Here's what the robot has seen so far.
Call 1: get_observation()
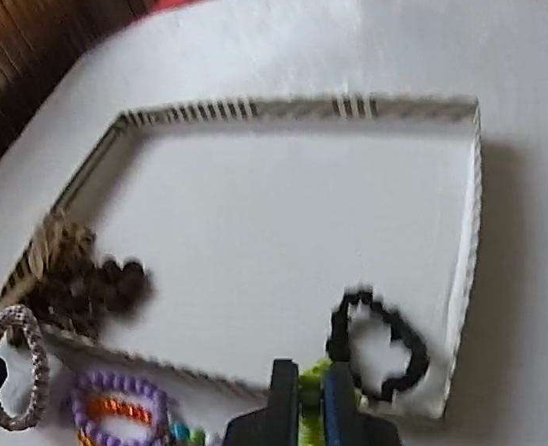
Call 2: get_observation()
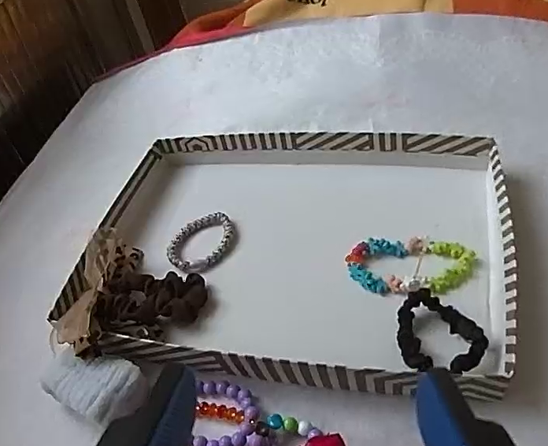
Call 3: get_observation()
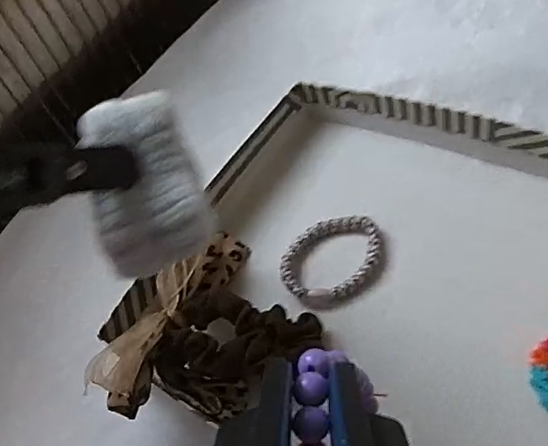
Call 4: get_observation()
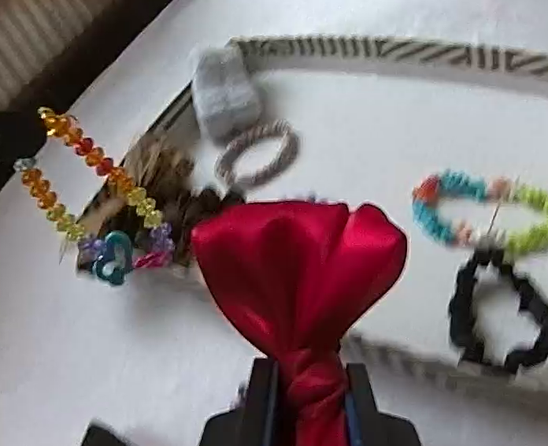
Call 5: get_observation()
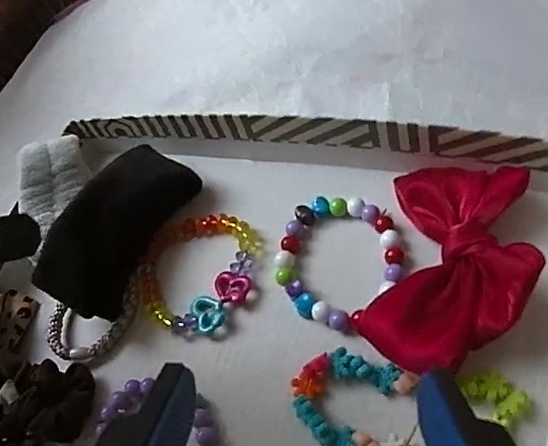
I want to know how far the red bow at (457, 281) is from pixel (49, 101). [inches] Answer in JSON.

{"estimate_in": 15.6}

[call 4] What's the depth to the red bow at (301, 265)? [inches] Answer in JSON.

{"estimate_in": 4.7}

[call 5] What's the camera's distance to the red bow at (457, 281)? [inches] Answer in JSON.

{"estimate_in": 7.4}

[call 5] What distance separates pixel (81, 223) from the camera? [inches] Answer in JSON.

{"estimate_in": 9.5}

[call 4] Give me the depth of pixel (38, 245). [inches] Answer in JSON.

{"estimate_in": 15.7}

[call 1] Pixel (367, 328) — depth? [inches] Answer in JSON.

{"estimate_in": 10.5}

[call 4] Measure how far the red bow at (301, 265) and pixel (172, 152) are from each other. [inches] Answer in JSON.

{"estimate_in": 11.0}

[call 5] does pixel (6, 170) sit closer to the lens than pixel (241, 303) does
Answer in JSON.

{"estimate": false}

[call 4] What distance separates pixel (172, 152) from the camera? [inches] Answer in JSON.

{"estimate_in": 14.8}

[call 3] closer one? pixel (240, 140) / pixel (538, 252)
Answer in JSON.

{"estimate": "pixel (538, 252)"}

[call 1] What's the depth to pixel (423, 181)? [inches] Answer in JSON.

{"estimate_in": 12.8}

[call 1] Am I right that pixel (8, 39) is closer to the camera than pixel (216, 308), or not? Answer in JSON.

{"estimate": false}

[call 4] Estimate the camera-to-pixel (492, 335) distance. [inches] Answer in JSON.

{"estimate_in": 8.4}

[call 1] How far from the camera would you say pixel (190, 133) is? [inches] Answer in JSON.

{"estimate_in": 17.4}

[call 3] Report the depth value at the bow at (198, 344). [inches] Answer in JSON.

{"estimate_in": 9.3}

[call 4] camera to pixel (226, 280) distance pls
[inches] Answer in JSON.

{"estimate_in": 5.0}

